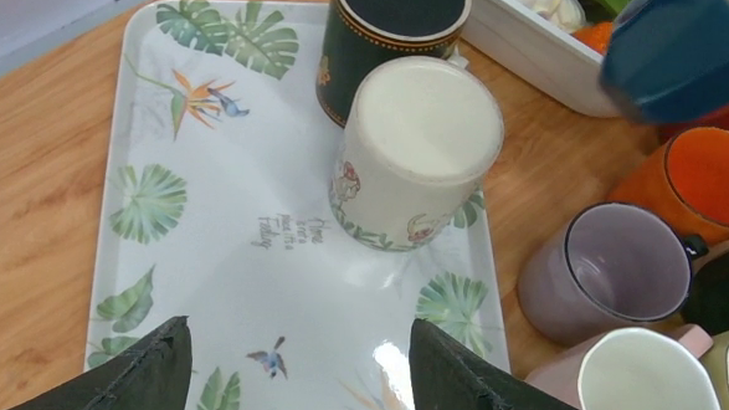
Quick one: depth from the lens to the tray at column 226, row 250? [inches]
16.8 in
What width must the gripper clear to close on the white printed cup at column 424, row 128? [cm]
9.4 cm
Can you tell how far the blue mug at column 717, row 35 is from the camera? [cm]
22.4 cm
